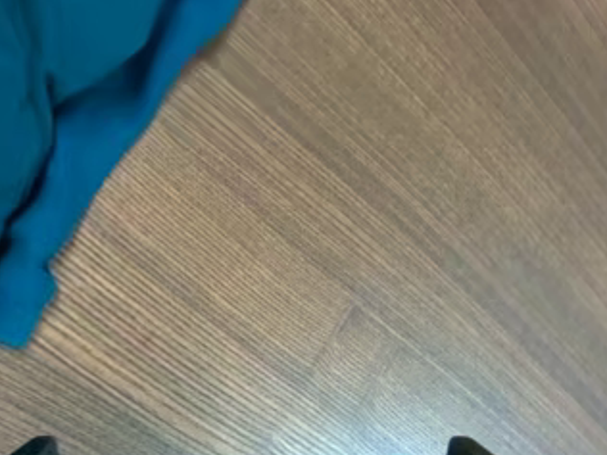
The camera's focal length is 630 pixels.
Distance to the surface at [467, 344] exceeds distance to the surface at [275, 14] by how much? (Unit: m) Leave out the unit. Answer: 0.059
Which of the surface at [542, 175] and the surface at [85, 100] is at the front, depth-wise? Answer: surface at [85, 100]
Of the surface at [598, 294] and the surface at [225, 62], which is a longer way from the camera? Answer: surface at [598, 294]
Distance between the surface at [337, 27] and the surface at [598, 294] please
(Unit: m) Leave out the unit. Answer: 0.245
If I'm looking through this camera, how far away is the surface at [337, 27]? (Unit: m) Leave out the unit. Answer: 0.307
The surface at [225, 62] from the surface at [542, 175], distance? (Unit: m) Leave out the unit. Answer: 0.213
